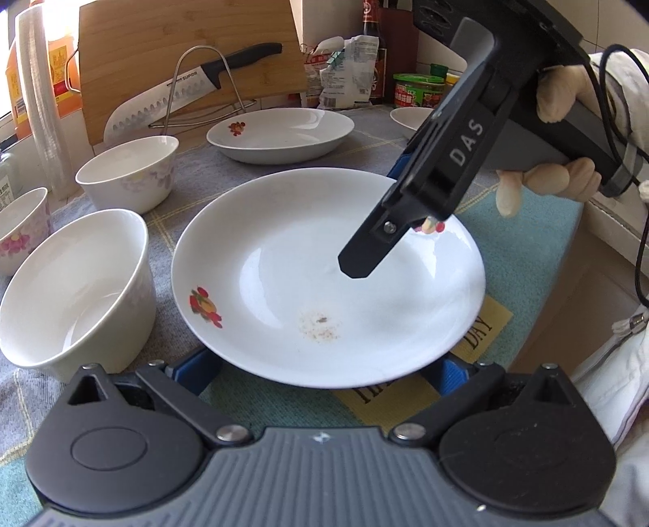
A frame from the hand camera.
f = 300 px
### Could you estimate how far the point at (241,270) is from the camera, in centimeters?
approx. 18.6 centimeters

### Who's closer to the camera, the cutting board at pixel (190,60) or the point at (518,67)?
the point at (518,67)

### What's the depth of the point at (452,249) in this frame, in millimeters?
approx. 172 millimeters

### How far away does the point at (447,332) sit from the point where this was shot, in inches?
approx. 5.0 inches

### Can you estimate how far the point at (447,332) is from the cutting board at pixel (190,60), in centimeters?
approx. 46.1 centimeters

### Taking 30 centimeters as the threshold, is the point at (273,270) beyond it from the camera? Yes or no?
no

